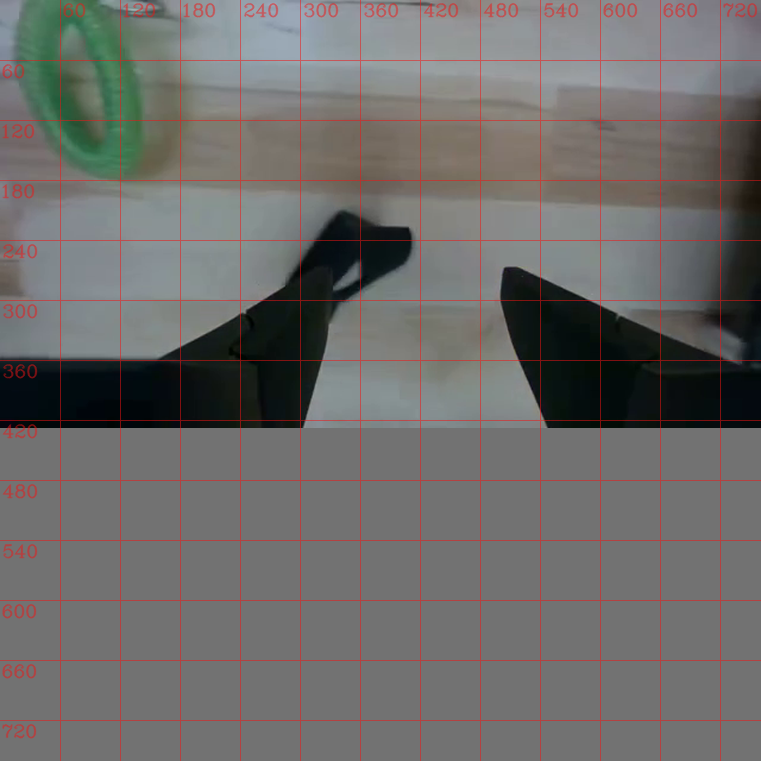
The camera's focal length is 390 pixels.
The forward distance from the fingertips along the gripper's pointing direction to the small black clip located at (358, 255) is 34 mm.
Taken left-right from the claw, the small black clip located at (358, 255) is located 19 mm to the left.
